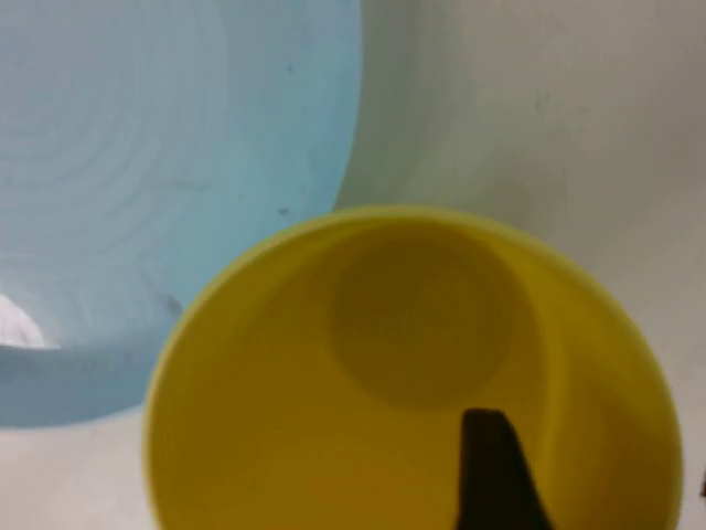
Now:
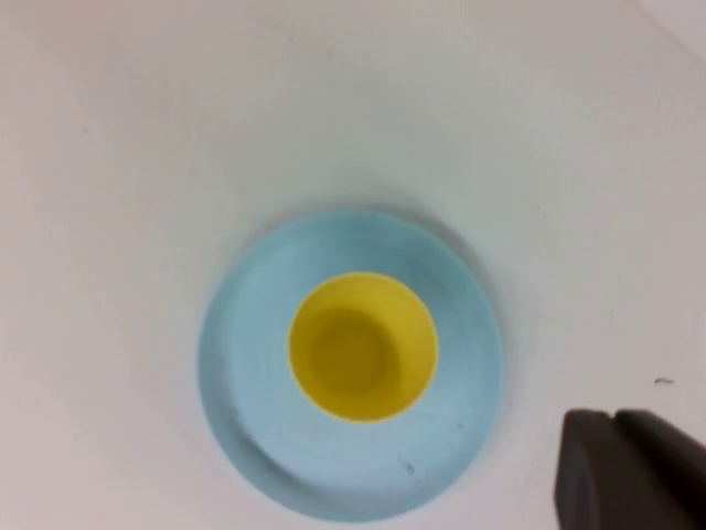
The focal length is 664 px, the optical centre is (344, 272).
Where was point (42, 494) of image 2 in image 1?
out of view
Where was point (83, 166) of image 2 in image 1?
out of view
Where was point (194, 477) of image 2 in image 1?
out of view
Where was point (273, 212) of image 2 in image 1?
out of view
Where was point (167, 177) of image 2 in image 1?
out of view
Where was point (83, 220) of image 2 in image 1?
out of view
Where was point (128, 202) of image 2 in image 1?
out of view
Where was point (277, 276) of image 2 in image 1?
out of view
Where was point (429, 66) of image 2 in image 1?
out of view
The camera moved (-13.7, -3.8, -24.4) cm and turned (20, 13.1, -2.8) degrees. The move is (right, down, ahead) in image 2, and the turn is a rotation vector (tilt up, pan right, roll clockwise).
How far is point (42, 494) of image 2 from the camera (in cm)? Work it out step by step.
Same point in image 1: out of view, so can't triangulate
Depth by eye ~ 38.0 cm
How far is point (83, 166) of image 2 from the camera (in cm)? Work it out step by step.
Same point in image 1: out of view, so can't triangulate
Depth by eye ~ 40.2 cm
